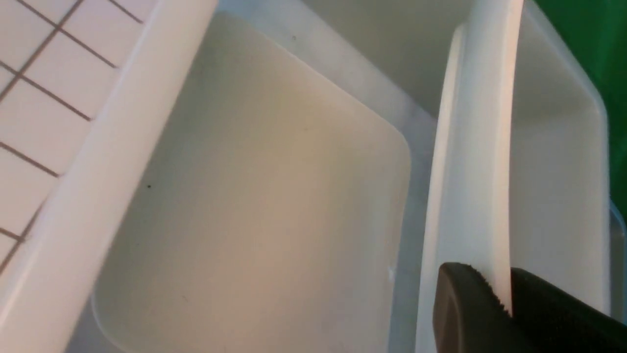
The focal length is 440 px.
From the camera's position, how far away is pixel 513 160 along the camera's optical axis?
1.506ft

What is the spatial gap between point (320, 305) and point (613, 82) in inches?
13.65

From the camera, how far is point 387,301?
0.382m

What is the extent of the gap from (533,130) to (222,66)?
0.315 meters

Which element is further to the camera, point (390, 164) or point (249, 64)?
point (390, 164)

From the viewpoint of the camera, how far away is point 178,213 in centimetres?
28.7

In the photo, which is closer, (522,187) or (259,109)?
(259,109)

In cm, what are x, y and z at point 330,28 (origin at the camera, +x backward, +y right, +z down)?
(-40.3, 1.4, -13.9)

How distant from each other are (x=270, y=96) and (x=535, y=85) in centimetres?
23.7

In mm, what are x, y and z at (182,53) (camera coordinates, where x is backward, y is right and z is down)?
(-160, -48, -46)

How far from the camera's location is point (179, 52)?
0.523ft

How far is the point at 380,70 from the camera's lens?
43.8 cm

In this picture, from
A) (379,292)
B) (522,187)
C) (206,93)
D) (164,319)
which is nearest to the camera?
(164,319)

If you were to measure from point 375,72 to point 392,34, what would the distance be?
0.051m

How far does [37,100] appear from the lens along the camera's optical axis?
24.8 centimetres

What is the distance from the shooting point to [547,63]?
37.0cm

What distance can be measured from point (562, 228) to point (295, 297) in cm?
24.8

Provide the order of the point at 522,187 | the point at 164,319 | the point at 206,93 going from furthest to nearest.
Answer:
1. the point at 522,187
2. the point at 206,93
3. the point at 164,319

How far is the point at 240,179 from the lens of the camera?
32.0cm

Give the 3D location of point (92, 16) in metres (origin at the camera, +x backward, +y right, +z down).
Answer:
(-0.272, -0.136, -0.101)

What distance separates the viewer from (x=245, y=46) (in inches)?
13.43

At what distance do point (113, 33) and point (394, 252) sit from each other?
0.278 m
